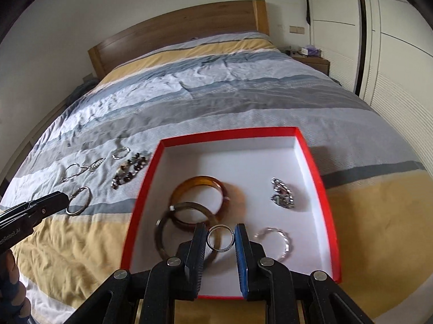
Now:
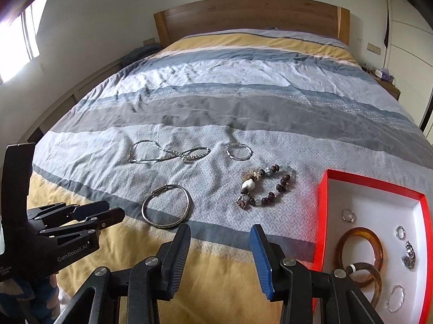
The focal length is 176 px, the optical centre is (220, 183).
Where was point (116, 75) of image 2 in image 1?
[60, 117]
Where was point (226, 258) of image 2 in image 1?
[101, 221]
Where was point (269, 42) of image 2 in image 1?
[187, 54]
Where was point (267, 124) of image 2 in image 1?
[145, 126]
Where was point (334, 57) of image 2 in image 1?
[249, 49]
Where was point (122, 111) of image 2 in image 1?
[62, 148]
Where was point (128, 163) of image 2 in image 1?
[61, 183]
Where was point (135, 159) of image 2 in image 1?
[65, 178]
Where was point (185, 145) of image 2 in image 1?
[92, 160]
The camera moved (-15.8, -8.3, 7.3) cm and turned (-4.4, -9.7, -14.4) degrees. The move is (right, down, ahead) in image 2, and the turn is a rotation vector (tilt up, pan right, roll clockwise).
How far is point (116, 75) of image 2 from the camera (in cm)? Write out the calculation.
Same point in image 1: (60, 117)
Lens distortion: too large to triangulate
Depth by eye ≈ 83.4 cm
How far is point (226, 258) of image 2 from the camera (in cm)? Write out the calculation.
Same point in image 1: (101, 221)
Lens distortion: too large to triangulate
Depth by eye ≈ 18.0 cm
